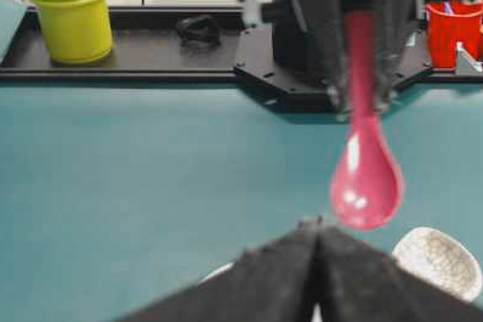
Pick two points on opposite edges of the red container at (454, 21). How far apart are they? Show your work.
Physical span ≈ 5.0 cm
Opposite edges: (429, 35), (478, 32)
Span in pixels = √((478 - 429)² + (35 - 32)²) = 49 px
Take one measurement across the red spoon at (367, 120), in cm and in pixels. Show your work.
Physical span ≈ 9.3 cm
Opposite edges: (367, 11), (367, 229)
Span in pixels = 229 - 11 = 218 px
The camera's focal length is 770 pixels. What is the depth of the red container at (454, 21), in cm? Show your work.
Depth = focal length × physical span / span in pixels = 770 × 5.0 / 49 = 78.6 cm
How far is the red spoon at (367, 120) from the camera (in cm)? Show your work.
Depth = focal length × physical span / span in pixels = 770 × 9.3 / 218 = 32.8 cm
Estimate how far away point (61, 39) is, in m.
0.799
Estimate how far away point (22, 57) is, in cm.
81.5
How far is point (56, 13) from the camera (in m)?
0.783
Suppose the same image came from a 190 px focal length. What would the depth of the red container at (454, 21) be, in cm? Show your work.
Depth = focal length × physical span / span in pixels = 190 × 5.0 / 49 = 19.4 cm
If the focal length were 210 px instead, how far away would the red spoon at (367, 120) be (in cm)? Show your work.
Depth = focal length × physical span / span in pixels = 210 × 9.3 / 218 = 9.0 cm
